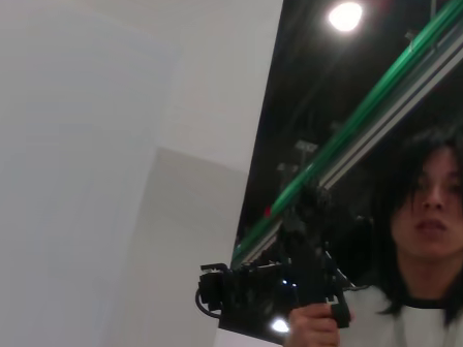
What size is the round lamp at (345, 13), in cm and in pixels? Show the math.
True span: about 18.8 cm
Endpoints: (337, 5), (358, 27)
Apparent span = sqrt((358 - 337)^2 + (27 - 5)^2) = 30 px
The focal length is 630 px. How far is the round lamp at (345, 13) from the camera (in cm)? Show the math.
Distance = focal length * true span / apparent span = 630 * 18.8 / 30 = 394.8 cm
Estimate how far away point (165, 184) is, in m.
2.195
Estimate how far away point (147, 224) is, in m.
2.107
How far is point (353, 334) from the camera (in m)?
1.052
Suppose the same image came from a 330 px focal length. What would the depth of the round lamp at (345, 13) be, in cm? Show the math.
Distance = focal length * true span / apparent span = 330 * 18.8 / 30 = 206.8 cm
